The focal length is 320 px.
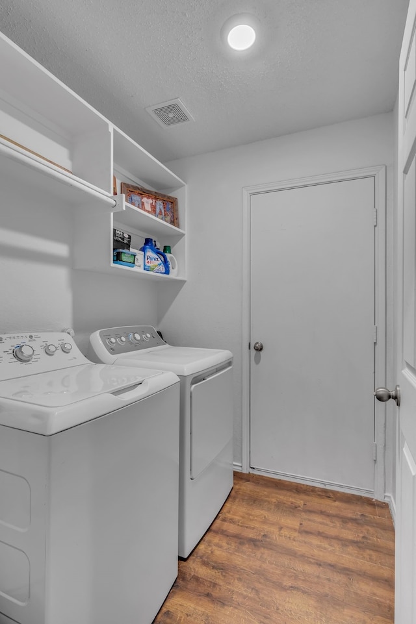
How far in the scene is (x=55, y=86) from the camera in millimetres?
1392

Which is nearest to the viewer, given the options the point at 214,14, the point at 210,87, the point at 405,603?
the point at 405,603

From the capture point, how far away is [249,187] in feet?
7.66

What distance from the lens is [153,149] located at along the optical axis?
2408 mm

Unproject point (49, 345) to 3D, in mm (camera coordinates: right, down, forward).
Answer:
(-736, 157, 1482)

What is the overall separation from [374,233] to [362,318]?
0.54 meters

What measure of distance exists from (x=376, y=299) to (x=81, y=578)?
197 cm

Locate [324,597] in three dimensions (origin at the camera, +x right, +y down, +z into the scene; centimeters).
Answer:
(48, 117, 131)

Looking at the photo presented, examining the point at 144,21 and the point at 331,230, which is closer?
the point at 144,21

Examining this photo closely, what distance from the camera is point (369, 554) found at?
155cm

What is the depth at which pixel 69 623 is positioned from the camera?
86 cm

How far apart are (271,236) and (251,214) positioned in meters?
0.23

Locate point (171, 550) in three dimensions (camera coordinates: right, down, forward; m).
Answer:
(-0.15, 0.99, 1.32)

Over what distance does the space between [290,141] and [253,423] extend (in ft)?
6.58

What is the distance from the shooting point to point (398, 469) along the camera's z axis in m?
1.02

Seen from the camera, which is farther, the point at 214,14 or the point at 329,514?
the point at 329,514

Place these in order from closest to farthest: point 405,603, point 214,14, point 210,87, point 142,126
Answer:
point 405,603
point 214,14
point 210,87
point 142,126

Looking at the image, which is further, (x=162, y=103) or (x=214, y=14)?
(x=162, y=103)

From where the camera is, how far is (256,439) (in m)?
2.30

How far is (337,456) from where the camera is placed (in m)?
2.09

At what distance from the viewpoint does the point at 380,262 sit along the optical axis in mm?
1979

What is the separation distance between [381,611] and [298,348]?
4.33 feet

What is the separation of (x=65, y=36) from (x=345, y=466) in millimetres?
2762
